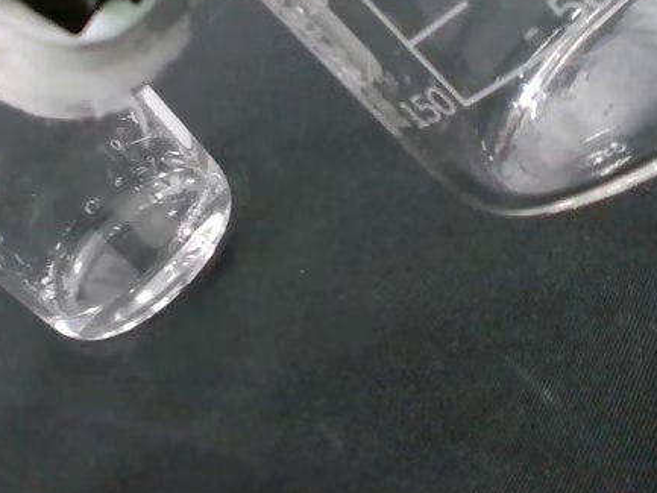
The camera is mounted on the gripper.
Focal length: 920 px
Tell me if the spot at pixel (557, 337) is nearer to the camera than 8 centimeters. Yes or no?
no
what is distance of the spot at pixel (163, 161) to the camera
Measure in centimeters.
23.2 centimeters
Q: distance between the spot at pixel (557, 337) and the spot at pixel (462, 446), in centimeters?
2.5 centimeters
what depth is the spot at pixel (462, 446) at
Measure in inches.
6.1 inches
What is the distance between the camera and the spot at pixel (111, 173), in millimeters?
224 millimeters
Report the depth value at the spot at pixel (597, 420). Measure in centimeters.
14.6 centimeters
